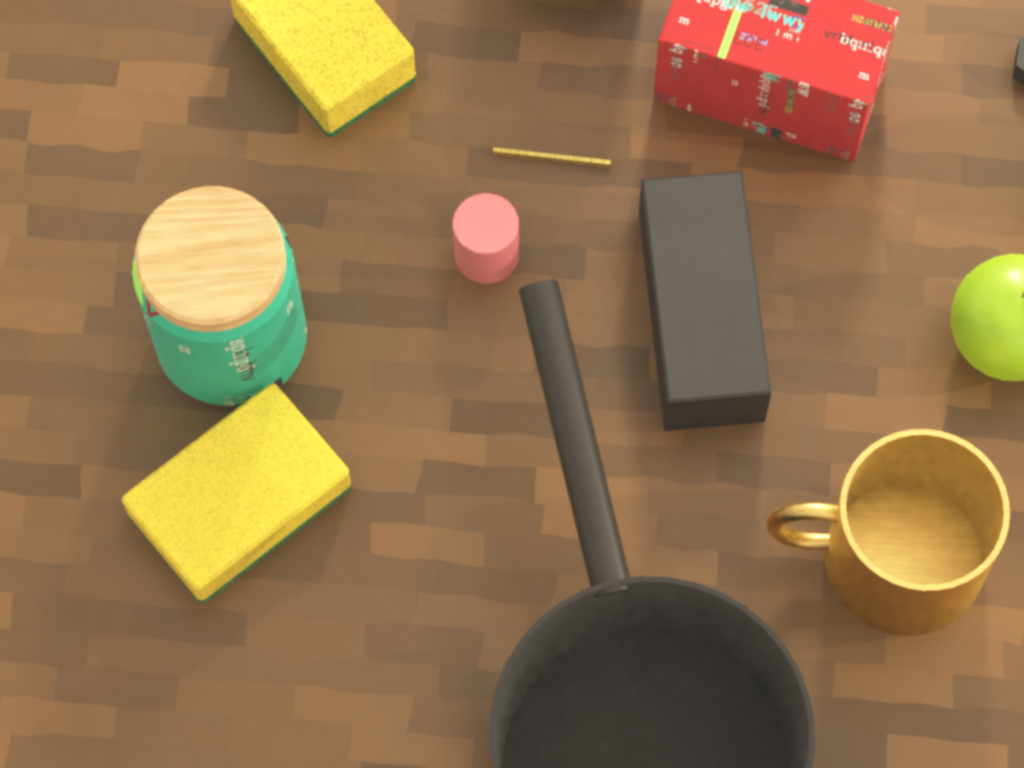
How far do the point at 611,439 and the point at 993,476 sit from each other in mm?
228

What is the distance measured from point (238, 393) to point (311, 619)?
0.445 feet

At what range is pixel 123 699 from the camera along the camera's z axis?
1.65m

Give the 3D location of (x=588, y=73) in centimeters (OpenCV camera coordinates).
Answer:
(4.6, -18.6, 178.0)

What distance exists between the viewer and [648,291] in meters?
1.72

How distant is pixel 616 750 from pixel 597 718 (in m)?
0.02

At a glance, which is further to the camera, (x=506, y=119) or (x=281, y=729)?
(x=506, y=119)

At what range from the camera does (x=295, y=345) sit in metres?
1.68

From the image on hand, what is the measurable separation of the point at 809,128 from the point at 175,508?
0.43m

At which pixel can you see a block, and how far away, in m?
(704, 301), 1.674 m

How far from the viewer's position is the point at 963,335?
1674mm

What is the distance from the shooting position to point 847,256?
1.74 meters

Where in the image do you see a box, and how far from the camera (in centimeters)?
(778, 66), 169.2 centimeters

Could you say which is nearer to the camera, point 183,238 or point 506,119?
point 183,238

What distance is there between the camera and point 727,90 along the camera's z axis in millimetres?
1728

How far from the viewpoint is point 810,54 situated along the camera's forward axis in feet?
5.56

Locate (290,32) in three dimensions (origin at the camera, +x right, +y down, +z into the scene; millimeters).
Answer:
(-130, -207, 1745)

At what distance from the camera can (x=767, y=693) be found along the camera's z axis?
1635 mm
